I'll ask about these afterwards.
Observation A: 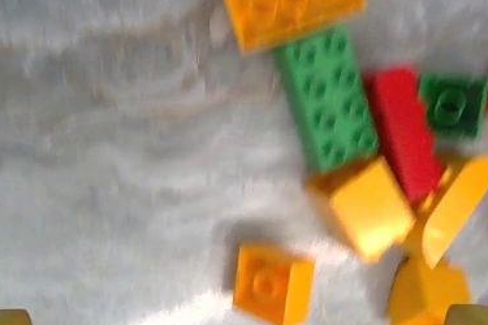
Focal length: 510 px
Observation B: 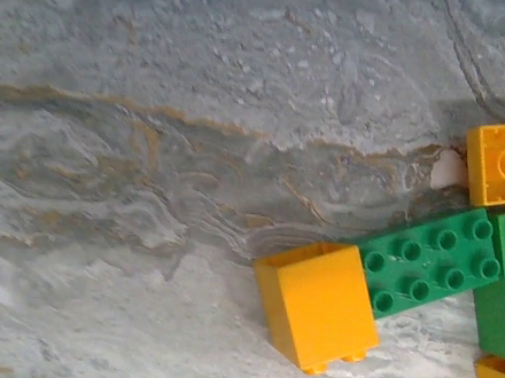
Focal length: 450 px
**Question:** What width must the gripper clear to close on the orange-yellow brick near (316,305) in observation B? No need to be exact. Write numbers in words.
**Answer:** forty-one millimetres

